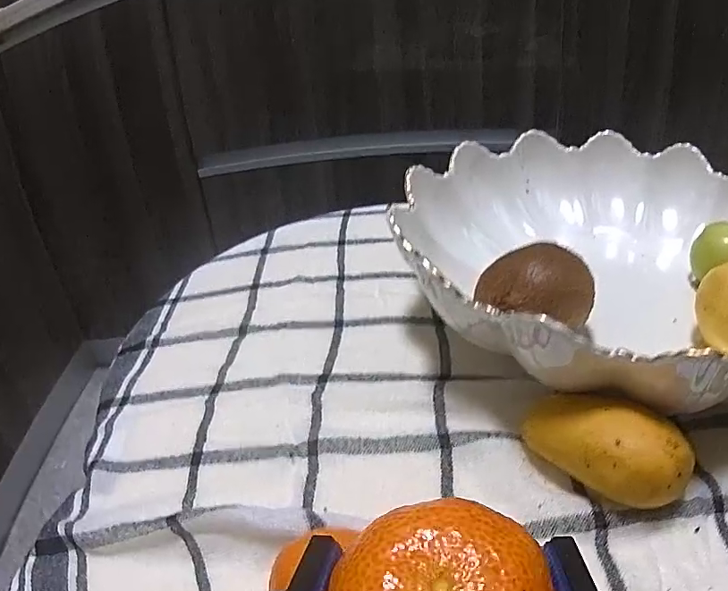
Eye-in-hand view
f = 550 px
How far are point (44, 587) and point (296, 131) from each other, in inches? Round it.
31 inches.
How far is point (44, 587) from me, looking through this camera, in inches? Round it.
8 inches.
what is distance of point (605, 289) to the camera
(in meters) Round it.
0.33 meters.
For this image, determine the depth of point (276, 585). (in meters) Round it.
0.16 meters.
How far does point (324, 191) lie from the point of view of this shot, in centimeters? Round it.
92 centimeters.
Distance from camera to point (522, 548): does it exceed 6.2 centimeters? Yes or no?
Yes.
